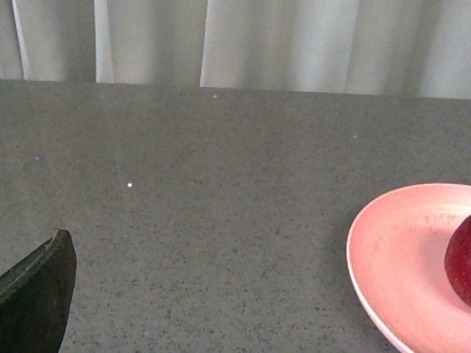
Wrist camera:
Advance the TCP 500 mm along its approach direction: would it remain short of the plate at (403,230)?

No

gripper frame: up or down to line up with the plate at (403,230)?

Down

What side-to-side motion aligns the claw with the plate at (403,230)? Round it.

16 cm to the right

